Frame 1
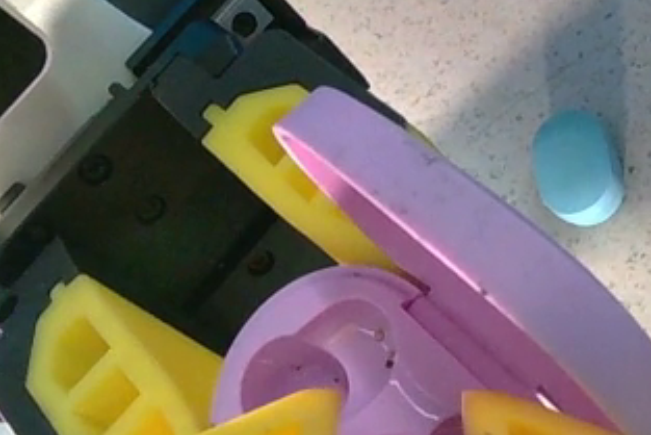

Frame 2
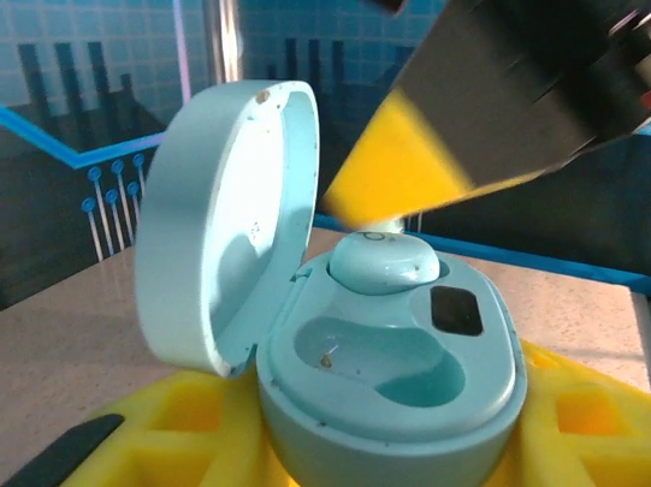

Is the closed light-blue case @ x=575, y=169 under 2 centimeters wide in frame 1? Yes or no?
No.
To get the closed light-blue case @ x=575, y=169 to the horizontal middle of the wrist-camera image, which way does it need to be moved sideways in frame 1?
Left.
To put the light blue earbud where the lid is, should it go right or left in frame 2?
Left.
